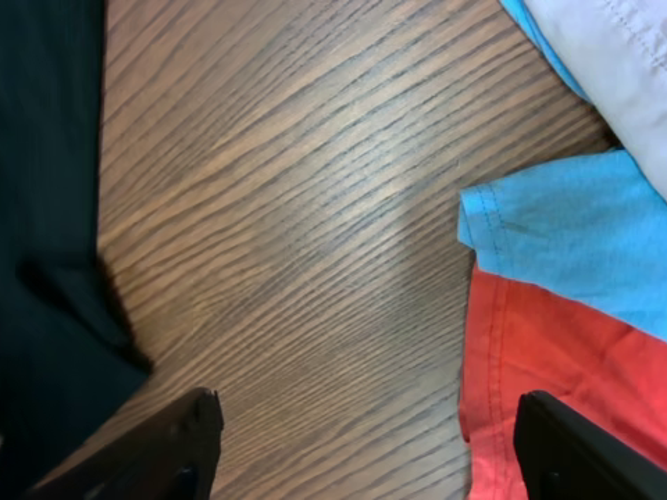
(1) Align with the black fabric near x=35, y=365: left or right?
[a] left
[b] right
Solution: [a] left
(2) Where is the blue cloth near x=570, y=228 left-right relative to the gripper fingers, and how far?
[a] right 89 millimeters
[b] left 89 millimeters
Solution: [a] right 89 millimeters
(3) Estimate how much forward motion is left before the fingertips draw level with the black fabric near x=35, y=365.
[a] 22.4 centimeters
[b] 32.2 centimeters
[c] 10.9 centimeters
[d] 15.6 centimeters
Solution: [d] 15.6 centimeters
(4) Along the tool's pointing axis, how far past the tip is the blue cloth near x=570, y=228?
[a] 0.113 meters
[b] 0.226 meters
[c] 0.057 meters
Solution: [a] 0.113 meters
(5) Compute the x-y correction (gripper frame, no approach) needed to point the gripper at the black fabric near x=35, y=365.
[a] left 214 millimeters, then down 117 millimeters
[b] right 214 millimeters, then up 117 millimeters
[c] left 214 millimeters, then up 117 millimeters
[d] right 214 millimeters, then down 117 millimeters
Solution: [a] left 214 millimeters, then down 117 millimeters
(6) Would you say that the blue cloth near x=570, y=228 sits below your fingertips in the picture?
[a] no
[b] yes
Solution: [a] no
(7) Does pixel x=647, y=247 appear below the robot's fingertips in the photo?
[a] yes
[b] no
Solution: [b] no
